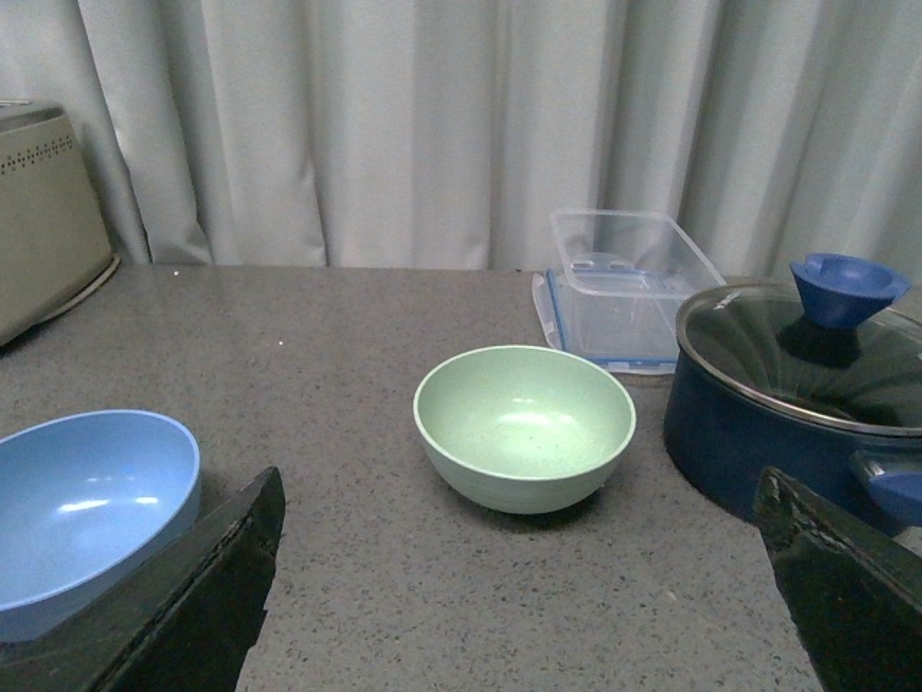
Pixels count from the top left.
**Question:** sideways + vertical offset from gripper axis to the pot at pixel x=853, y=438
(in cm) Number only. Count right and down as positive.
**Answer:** [19.2, 11.4]

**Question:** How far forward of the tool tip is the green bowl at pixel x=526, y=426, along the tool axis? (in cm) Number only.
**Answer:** 25.9

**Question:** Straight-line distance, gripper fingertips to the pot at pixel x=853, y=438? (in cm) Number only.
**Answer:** 27.2

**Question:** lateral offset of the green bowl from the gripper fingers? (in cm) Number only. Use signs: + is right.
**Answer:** 3.8

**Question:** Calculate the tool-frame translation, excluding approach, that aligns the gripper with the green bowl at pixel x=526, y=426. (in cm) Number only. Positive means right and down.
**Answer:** [3.8, 18.5]

